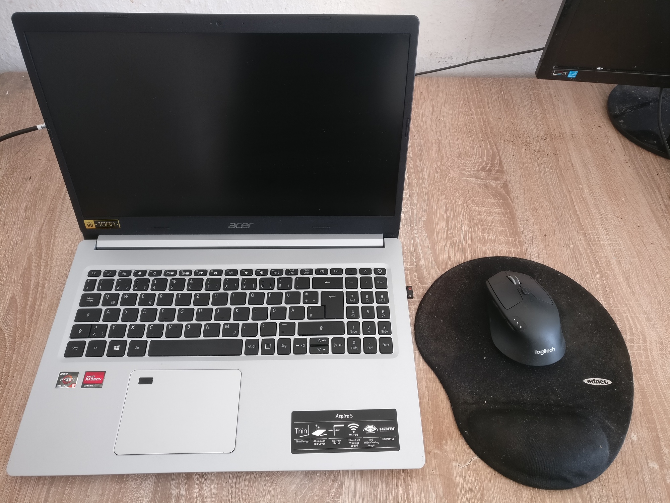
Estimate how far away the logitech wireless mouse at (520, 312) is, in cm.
55.7
